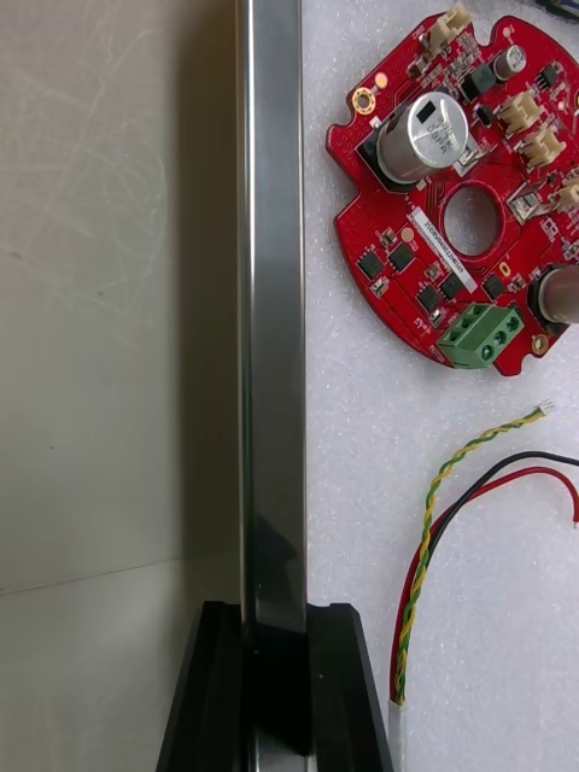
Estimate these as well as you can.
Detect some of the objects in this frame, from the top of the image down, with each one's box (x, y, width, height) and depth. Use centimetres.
1. red circuit board: [327, 14, 252, 361], 12.0 cm
2. black wire: [427, 451, 152, 116], 13.6 cm

